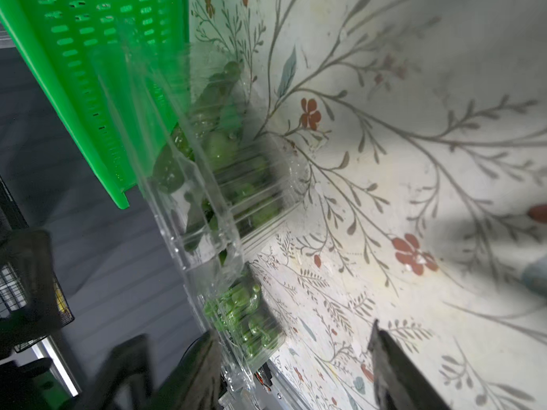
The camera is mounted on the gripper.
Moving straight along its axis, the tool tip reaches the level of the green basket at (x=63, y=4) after 106 mm.
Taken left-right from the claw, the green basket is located 127 mm left.
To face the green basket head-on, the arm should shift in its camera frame up.
